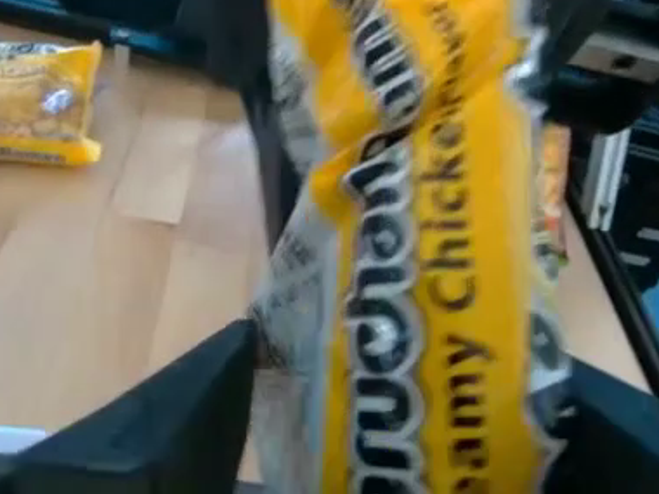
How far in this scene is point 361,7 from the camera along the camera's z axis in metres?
0.088

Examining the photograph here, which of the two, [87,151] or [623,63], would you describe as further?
[87,151]

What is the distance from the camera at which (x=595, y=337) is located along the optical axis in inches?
16.06

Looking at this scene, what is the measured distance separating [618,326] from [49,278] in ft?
1.285

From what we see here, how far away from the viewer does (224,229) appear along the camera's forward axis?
36.7 centimetres

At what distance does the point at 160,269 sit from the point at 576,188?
1.258ft

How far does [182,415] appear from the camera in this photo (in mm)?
67

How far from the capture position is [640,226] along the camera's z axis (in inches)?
24.89

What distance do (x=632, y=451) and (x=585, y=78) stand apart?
6.27 inches

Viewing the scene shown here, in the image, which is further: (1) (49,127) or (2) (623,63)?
(1) (49,127)

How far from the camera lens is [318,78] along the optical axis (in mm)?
95

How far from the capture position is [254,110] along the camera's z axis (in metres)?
0.176

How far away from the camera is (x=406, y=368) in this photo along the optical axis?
77 mm

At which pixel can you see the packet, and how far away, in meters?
(422, 238), 0.078 meters

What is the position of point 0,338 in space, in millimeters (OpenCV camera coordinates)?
(-165, 46, 275)

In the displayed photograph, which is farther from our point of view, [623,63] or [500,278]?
[623,63]

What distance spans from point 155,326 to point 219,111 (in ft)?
0.698

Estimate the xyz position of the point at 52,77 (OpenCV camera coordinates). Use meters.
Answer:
(-0.183, -0.112, 0.363)
